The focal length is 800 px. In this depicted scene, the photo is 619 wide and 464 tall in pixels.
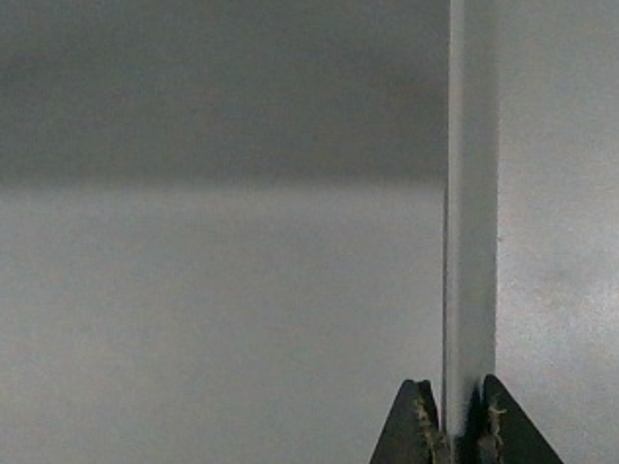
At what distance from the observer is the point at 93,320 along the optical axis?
0.98 meters

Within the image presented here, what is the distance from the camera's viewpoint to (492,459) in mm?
82

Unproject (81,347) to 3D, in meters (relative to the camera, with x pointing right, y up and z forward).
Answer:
(-0.271, -0.138, 0.971)

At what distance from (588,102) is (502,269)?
0.03m

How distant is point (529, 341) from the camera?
0.11 m

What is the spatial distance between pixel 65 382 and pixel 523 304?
92.8 cm

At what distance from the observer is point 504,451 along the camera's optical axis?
81 mm

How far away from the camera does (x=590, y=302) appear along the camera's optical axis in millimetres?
108

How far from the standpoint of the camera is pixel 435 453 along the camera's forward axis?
83 mm

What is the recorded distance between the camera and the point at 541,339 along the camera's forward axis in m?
0.11

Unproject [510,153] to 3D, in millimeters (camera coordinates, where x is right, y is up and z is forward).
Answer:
(29, 11, 113)

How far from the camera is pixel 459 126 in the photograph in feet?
0.32

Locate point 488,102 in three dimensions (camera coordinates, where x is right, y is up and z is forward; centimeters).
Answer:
(2.5, 1.8, 11.1)

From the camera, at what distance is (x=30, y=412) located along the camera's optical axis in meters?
0.96
